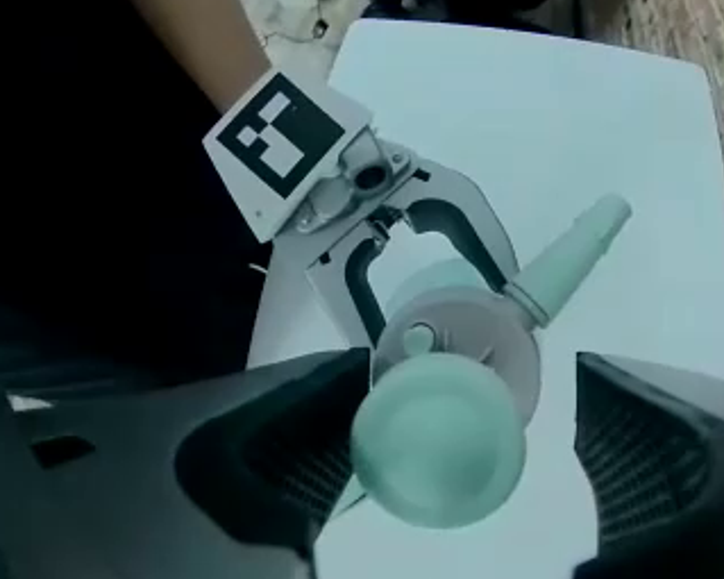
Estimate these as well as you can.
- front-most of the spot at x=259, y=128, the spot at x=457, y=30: The spot at x=259, y=128.
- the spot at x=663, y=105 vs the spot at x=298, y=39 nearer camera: The spot at x=663, y=105.
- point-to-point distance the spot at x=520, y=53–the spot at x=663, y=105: 9.1 inches.
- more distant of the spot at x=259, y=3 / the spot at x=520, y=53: The spot at x=259, y=3.
